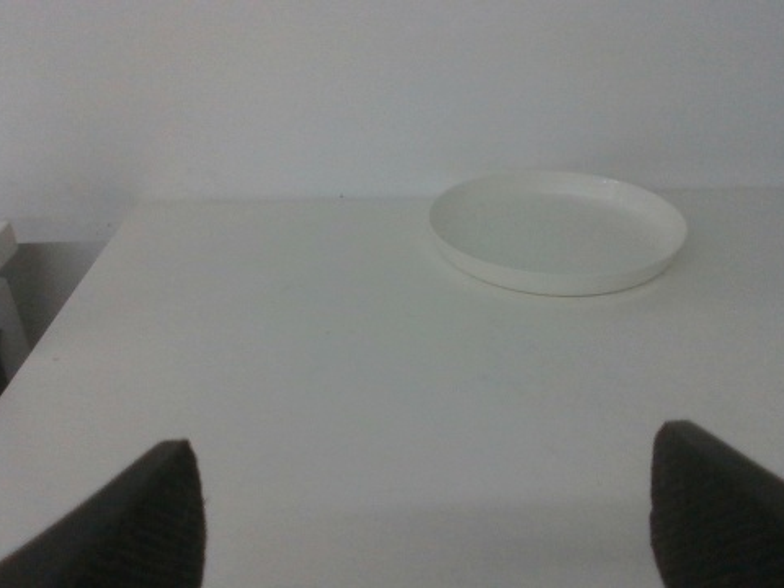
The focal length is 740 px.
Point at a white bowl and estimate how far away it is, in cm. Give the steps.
Position in the image: (552, 234)
Endpoints: (435, 233), (685, 233)
Apparent size = 685 - 435 = 250 px
Physical size ≈ 17.9 cm
Distance = focal length * physical size / apparent size = 740 * 17.9 / 250 = 53.0 cm
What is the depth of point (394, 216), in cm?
61.0
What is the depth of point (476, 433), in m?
0.37
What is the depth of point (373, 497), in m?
0.33
